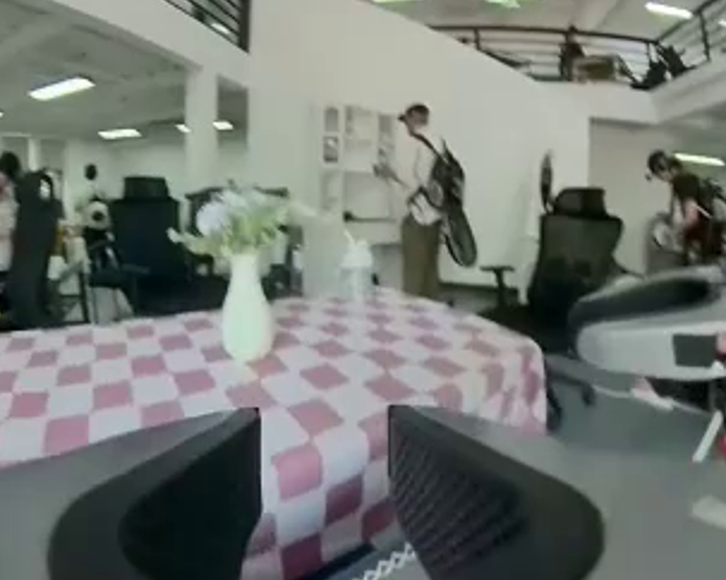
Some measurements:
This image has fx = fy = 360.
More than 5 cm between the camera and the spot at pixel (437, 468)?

Yep

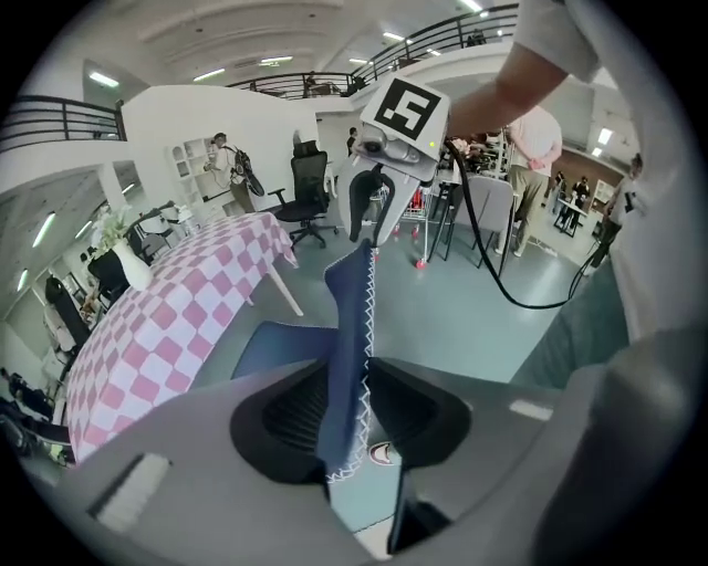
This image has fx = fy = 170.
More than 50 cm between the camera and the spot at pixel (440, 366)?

Yep

